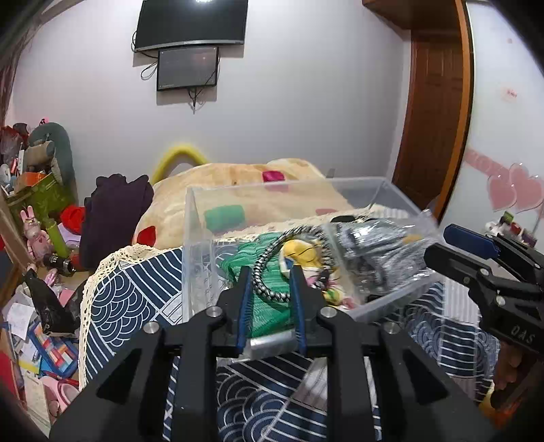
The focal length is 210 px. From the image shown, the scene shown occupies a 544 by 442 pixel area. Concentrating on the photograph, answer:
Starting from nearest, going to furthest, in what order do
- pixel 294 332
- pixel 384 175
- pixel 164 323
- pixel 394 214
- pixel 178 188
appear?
1. pixel 294 332
2. pixel 164 323
3. pixel 394 214
4. pixel 178 188
5. pixel 384 175

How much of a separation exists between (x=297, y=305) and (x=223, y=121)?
1475mm

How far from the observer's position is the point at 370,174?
6.839 ft

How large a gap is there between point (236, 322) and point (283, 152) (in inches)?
64.79

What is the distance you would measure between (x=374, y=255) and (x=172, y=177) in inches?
30.06

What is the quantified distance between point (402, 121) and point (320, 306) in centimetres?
243.8

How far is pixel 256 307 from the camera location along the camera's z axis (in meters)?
0.121

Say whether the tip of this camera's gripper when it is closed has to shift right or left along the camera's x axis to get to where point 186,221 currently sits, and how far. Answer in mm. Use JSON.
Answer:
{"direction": "left", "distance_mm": 73}

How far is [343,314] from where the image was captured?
0.075m

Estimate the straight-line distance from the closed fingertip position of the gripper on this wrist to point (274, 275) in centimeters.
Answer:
1.5

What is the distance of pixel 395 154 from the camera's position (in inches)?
77.76

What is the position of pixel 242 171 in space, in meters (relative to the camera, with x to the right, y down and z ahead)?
(-0.108, -0.175, 0.729)

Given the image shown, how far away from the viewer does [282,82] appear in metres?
1.291

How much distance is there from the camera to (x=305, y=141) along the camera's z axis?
5.317 feet

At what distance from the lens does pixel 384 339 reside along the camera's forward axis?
60 millimetres

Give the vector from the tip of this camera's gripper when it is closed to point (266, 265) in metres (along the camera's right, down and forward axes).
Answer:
(-0.005, -0.002, 0.019)

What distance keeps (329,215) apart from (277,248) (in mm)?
137

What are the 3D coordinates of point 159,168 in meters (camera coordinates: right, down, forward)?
(-0.808, -0.370, 1.301)

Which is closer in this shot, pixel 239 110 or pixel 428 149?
pixel 239 110

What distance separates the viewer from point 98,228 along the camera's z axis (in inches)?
18.34

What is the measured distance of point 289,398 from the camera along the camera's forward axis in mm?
123

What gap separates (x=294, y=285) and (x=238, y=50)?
1543 mm

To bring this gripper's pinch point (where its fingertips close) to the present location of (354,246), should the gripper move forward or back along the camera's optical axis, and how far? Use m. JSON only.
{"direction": "forward", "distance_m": 0.026}

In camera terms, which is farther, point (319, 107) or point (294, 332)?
point (319, 107)

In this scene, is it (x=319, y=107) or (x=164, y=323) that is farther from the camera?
(x=319, y=107)

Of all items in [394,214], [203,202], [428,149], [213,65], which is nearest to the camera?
[203,202]

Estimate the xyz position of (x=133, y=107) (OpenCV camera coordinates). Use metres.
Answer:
(-0.930, -0.750, 1.015)
